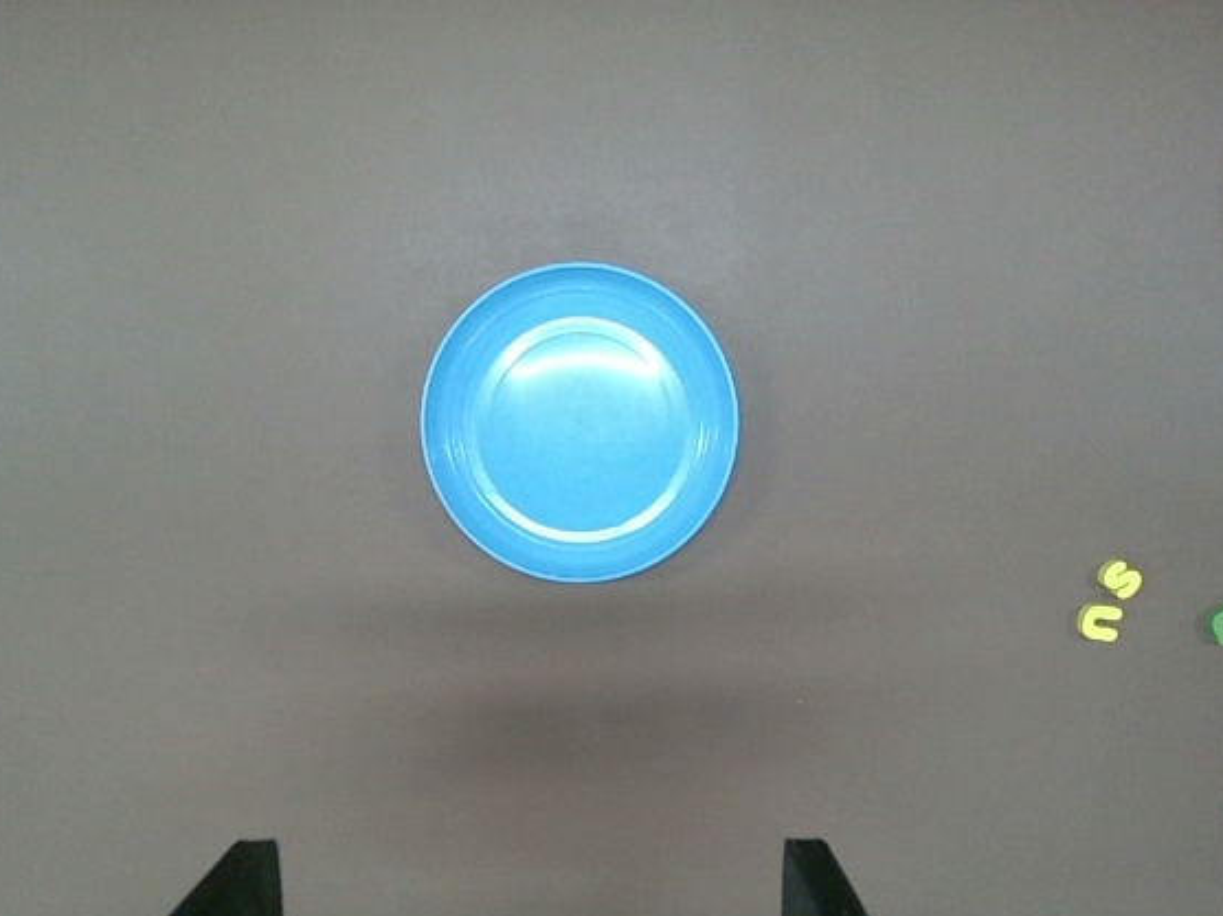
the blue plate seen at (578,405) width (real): 20cm
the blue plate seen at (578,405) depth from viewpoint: 54cm
